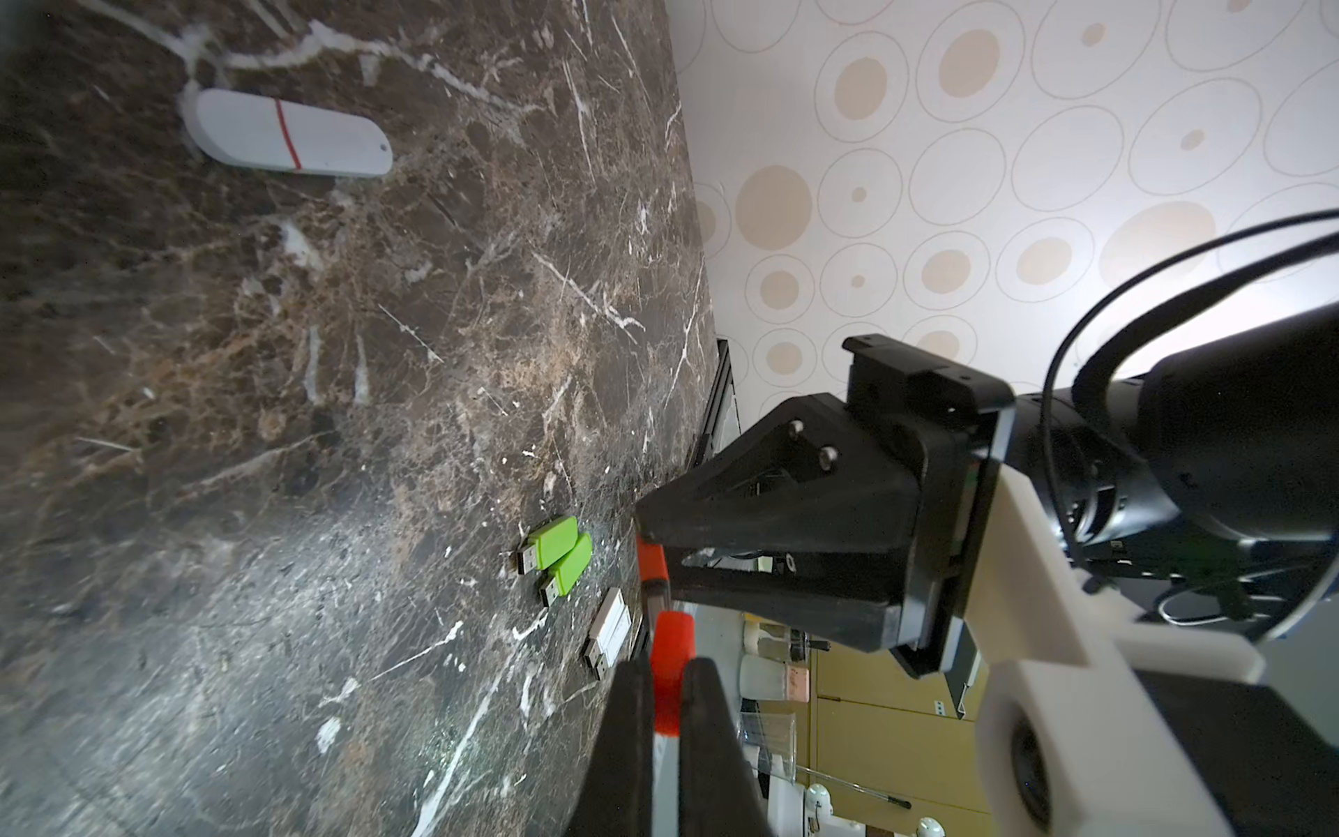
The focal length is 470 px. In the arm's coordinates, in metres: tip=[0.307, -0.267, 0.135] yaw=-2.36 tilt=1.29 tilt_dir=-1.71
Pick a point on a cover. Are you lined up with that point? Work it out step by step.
Cover: pixel (670, 641)
Spot straight below the gripper: (265, 627)
Offset right in the picture ≈ 0.000 m
Offset up in the picture ≈ 0.008 m (measured in the arm's xy plane; from this camera angle, the point appears below the landing spot)
Picture right, in the arm's axes = (cos(yaw), sin(yaw)) = (cos(-2.36), sin(-2.36)) = (-0.710, -0.704)
Picture up, in the arm's axes = (-sin(yaw), cos(yaw)) = (0.704, -0.710)
Move = offset right × picture right + offset up × picture up = 0.000 × (-0.710, -0.704) + 0.008 × (0.704, -0.710) = (0.006, -0.006) m
Goal = tip + move = (0.307, -0.267) + (0.006, -0.006) = (0.313, -0.273) m
Length of the move = √(0.006² + (-0.006)²) = 0.008 m
Lined up (within 0.02 m)? 0.008 < 0.02, so yes
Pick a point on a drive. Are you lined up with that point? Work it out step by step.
Drive: pixel (610, 631)
Spot straight below the gripper: (265, 627)
Offset right in the picture ≈ 0.224 m
Offset up in the picture ≈ -0.054 m
Picture right, in the arm's axes = (cos(yaw), sin(yaw)) = (cos(-2.36), sin(-2.36)) = (-0.710, -0.704)
Picture up, in the arm's axes = (-sin(yaw), cos(yaw)) = (0.704, -0.710)
Move = offset right × picture right + offset up × picture up = 0.224 × (-0.710, -0.704) + (-0.054) × (0.704, -0.710) = (-0.197, -0.119) m
Goal = tip + move = (0.307, -0.267) + (-0.197, -0.119) = (0.110, -0.386) m
Length of the move = √((-0.197)² + (-0.119)²) = 0.230 m
Lined up (within 0.02 m)? 0.230 ≥ 0.02, so no
